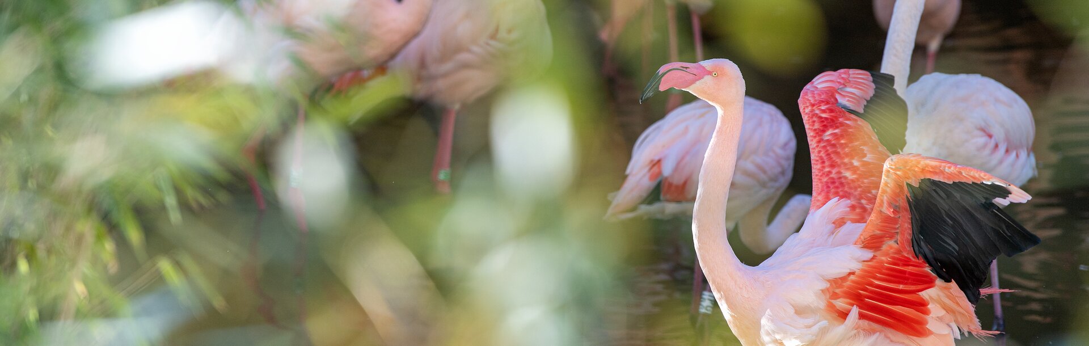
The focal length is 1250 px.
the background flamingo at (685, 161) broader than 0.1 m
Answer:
Yep
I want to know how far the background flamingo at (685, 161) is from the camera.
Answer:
1.80 m
